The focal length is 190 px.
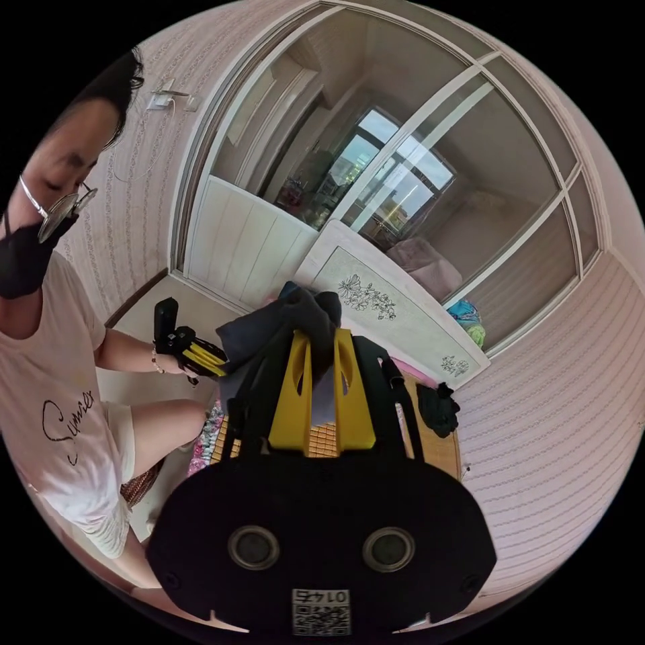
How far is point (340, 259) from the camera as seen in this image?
0.738 metres

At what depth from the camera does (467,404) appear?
143.4 cm

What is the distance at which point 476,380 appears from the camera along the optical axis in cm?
147.0

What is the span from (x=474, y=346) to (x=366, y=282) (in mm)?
1012

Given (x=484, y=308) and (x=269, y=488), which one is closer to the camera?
(x=269, y=488)

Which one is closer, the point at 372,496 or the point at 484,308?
the point at 372,496

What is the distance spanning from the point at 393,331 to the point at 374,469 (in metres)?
1.002

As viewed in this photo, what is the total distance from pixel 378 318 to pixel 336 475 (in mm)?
923

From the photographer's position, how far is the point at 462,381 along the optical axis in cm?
137.8

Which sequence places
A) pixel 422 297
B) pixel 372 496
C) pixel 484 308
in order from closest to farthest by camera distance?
pixel 372 496
pixel 422 297
pixel 484 308

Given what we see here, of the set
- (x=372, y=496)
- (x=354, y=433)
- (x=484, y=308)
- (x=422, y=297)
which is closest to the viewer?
(x=372, y=496)

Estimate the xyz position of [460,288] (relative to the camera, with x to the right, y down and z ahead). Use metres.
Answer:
(0.967, -0.282, 1.086)

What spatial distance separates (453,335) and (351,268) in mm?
799

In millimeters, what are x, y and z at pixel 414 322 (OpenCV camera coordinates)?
(497, -34, 942)

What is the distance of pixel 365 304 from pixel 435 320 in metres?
0.441

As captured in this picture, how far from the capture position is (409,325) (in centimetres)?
95.3

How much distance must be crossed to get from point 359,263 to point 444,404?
4.122 feet

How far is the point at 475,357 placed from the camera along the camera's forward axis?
1.177 meters

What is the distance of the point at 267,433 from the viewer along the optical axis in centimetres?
6.1

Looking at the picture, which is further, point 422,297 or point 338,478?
point 422,297

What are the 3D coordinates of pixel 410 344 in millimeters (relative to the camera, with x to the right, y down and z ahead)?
(523, 89, 1040)

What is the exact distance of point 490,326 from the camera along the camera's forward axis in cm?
146.6

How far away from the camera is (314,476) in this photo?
1.73 inches
